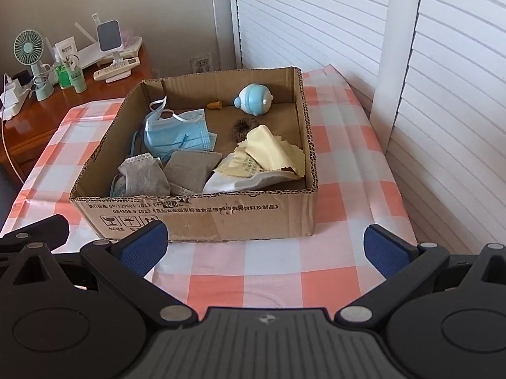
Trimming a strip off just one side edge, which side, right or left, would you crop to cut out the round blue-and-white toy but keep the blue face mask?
right
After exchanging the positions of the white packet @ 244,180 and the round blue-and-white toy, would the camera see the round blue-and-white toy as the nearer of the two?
yes
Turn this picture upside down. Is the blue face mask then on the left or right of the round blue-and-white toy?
right
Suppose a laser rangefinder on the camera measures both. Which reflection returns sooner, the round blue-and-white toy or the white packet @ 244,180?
the white packet
